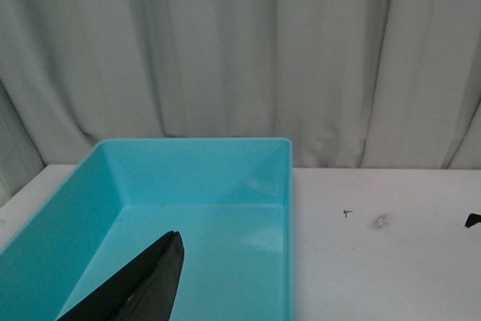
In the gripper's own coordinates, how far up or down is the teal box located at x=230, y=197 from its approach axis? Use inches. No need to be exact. 9 inches down
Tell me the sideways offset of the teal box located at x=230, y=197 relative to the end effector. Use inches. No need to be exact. 4 inches left
